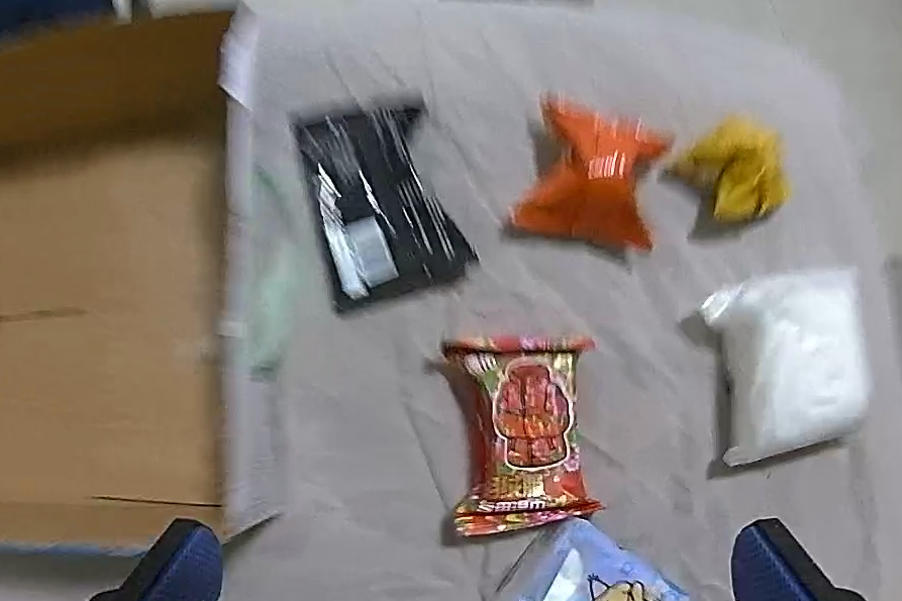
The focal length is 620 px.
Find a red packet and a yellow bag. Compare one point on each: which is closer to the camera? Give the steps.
Red packet: at (522, 428), depth ≈ 32.0 cm
Yellow bag: at (734, 166), depth ≈ 35.6 cm
Comparison: 32.0 < 35.6
Answer: red packet
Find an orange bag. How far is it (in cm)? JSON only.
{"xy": [593, 176], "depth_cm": 32.8}
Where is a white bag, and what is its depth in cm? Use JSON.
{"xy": [790, 363], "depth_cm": 32.1}
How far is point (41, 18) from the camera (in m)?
0.62
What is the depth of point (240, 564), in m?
0.30
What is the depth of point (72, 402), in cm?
30.8
